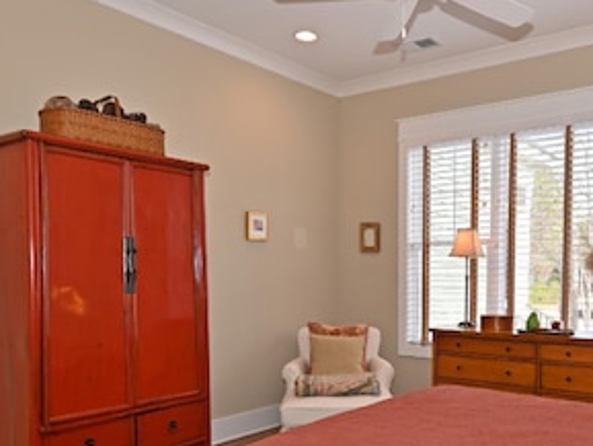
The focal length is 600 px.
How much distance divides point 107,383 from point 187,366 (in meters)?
0.50

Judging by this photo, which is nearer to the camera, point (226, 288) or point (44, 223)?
point (44, 223)

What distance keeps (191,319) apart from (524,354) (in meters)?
2.05

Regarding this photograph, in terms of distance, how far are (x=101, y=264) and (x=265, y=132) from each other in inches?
77.9

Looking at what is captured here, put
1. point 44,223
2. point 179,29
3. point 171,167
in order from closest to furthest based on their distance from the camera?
point 44,223 < point 171,167 < point 179,29

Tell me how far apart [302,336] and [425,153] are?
1.75 meters

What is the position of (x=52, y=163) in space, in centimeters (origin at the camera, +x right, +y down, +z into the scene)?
(-112, -25, 312)

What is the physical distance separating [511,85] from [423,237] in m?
1.31

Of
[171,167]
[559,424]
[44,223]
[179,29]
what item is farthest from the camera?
[179,29]

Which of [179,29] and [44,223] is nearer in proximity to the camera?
[44,223]

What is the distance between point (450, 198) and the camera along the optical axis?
4621mm

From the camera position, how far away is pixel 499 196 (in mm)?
4339

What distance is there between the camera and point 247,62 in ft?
15.6

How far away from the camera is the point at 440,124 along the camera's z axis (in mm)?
4709

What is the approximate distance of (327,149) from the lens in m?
5.36

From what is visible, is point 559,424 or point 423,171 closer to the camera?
point 559,424

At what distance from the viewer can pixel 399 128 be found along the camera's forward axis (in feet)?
16.4

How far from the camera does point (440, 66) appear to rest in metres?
4.71

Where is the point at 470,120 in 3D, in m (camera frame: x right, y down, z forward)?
(1.34, -0.77, 4.53)

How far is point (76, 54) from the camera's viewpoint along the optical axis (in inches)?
152

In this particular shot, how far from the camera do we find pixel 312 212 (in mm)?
5180

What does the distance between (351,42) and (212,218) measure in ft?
5.23

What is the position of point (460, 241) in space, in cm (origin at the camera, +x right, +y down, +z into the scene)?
(116, 13, 409)
